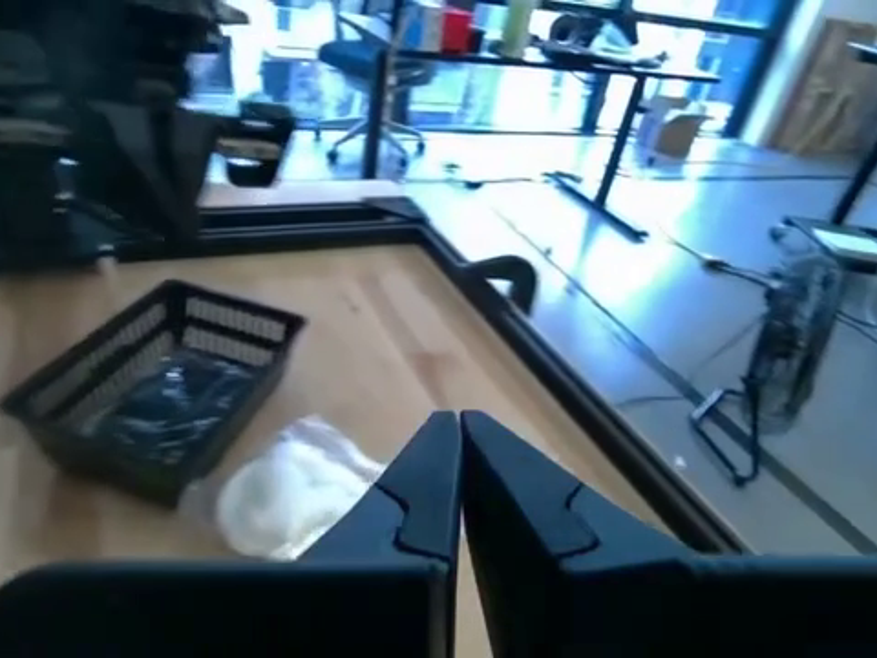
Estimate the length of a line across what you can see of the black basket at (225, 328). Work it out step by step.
True span: about 15.3 cm
Edges: (71, 471), (237, 298)
Apparent span = sqrt((237 - 71)^2 + (471 - 298)^2) = 240 px
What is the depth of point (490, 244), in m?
2.656
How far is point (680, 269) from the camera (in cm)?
272.1
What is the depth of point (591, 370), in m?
1.954
